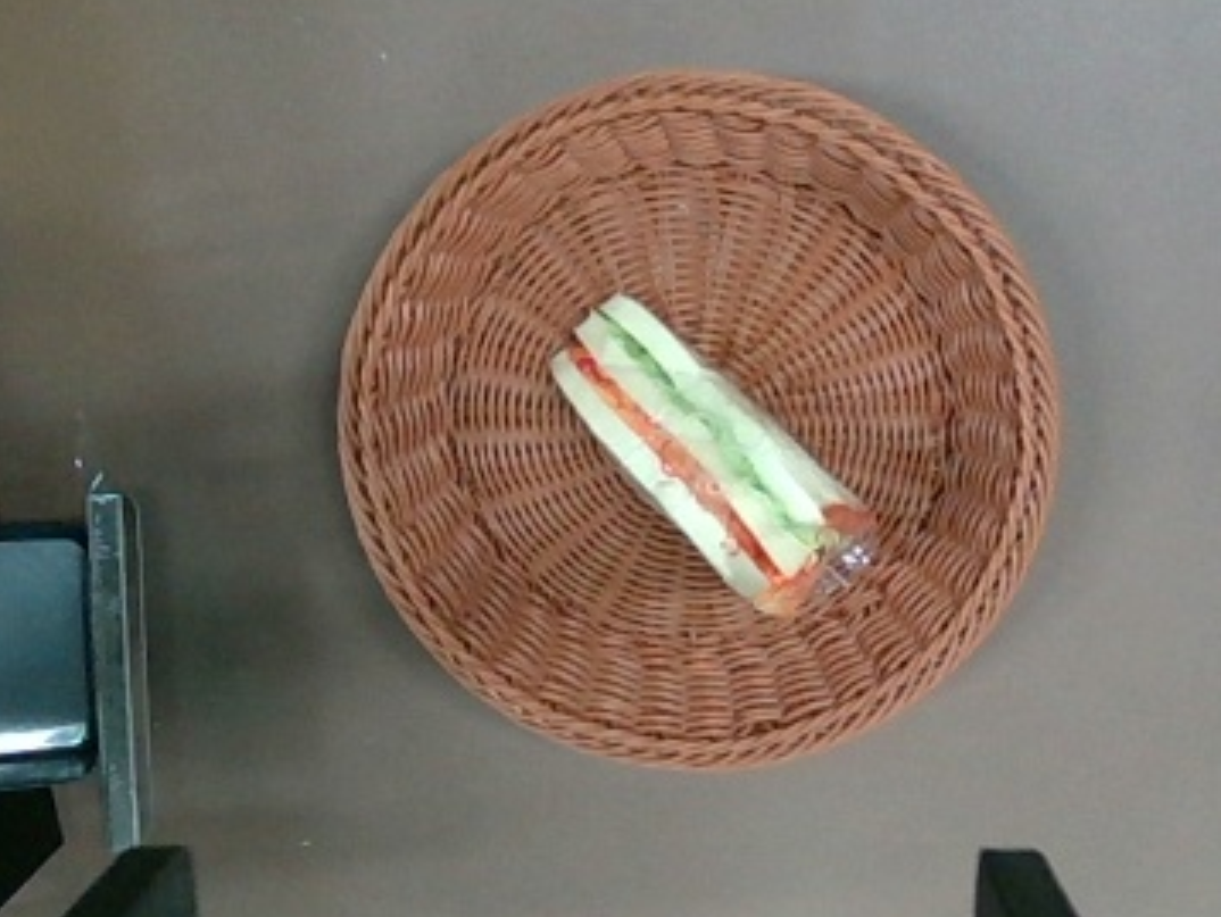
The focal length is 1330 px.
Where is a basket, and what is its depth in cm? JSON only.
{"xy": [489, 294], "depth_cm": 56.9}
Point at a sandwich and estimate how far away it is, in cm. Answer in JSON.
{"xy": [711, 448], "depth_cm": 50.4}
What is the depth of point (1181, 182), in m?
0.564
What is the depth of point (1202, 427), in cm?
59.1
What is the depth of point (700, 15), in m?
0.553
